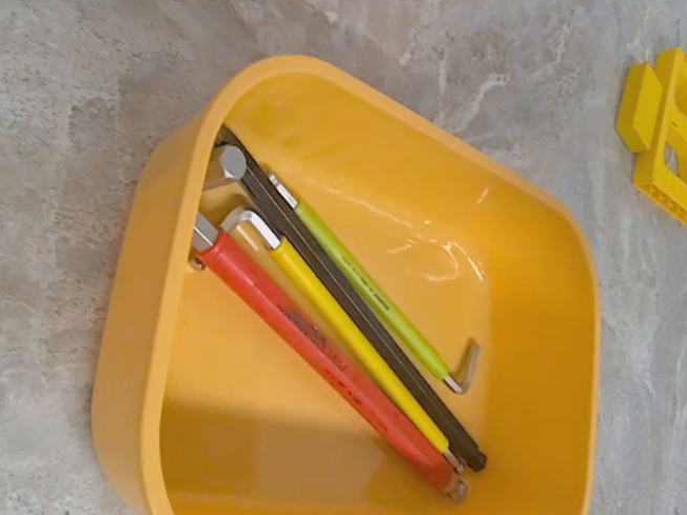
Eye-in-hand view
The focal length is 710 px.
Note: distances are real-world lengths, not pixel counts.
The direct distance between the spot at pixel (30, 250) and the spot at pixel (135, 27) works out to 3.5 inches.
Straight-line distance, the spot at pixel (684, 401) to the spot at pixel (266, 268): 17.2 inches.
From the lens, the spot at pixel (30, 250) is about 9.3 inches away.
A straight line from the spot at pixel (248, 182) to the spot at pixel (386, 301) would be 3.7 inches long.
